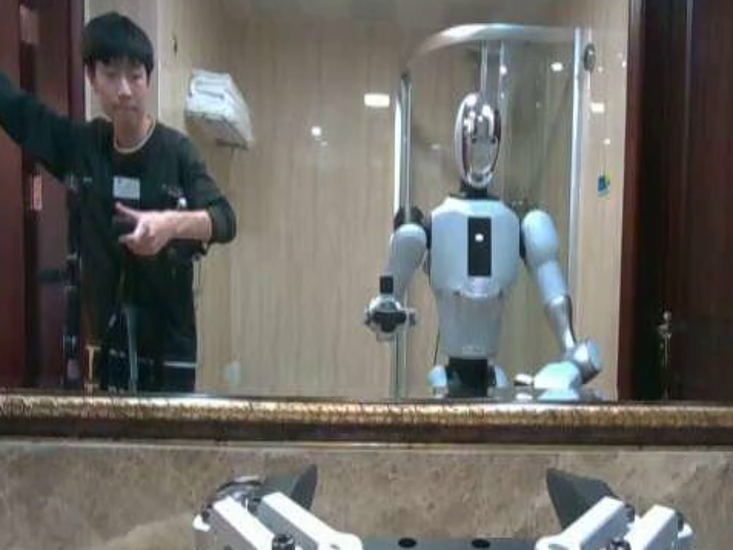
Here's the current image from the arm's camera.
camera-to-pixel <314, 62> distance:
3.07 metres
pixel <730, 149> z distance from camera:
1.42 metres
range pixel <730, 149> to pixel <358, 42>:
2.14 metres
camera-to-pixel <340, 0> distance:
2.97 metres
